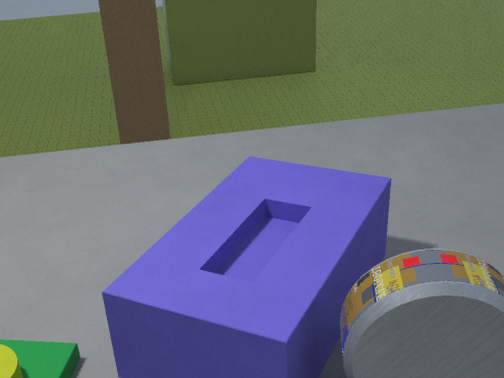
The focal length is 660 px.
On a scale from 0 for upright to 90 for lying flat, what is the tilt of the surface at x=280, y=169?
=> 90°
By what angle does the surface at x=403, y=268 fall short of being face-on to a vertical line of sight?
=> 23°
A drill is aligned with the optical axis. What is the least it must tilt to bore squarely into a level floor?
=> 63°
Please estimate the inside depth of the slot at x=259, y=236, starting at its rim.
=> 1.3 centimetres
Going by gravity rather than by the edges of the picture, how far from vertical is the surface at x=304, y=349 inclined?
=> 0°
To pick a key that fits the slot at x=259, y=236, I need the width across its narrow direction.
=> 3.1 centimetres
